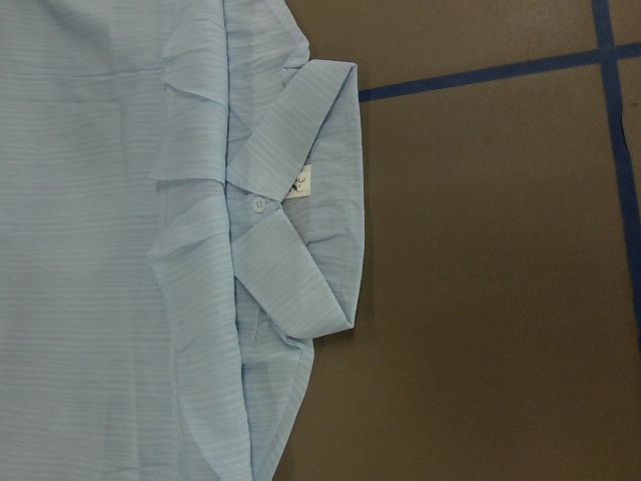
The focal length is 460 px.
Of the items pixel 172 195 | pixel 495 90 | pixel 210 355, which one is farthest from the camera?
pixel 172 195

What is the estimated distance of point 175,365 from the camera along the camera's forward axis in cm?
36.0

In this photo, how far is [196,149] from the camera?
0.376 m

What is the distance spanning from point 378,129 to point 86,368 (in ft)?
1.002

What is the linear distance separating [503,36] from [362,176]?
0.464 feet

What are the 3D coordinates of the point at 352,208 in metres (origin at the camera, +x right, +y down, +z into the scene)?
(0.022, -0.022, 0.338)

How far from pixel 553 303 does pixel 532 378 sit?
0.159 feet

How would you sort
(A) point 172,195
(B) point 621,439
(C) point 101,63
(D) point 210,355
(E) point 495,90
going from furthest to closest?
(C) point 101,63, (A) point 172,195, (D) point 210,355, (E) point 495,90, (B) point 621,439

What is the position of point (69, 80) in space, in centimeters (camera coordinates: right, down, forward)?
(-24.4, -15.3, 44.8)

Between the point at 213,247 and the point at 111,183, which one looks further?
the point at 111,183

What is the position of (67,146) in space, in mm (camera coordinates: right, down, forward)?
(-234, -85, 426)

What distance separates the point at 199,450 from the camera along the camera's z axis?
340 mm

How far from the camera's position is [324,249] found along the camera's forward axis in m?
0.339

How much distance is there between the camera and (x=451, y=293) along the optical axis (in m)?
0.310

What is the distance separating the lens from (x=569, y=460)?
272 millimetres

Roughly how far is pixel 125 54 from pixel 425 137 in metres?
0.294

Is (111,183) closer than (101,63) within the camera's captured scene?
Yes

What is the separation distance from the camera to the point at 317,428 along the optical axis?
0.319 metres

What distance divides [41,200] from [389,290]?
1.080 feet

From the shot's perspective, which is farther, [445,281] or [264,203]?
[264,203]

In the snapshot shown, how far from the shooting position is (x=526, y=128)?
0.315 metres

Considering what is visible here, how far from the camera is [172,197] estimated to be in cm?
38.2

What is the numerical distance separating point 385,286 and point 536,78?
17.7cm
